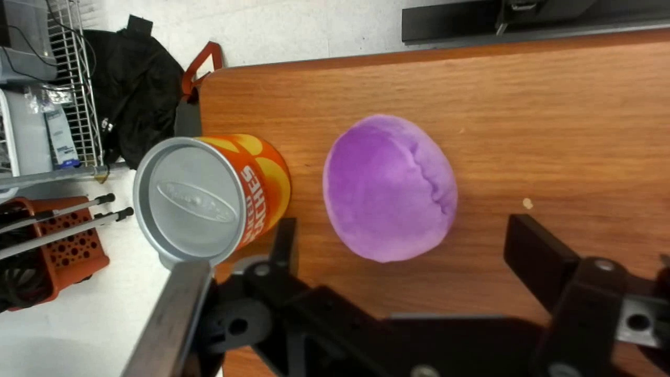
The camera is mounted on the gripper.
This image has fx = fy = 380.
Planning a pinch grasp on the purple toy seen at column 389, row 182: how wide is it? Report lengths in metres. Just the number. 0.057
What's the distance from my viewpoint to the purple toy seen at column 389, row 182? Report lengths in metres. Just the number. 0.157
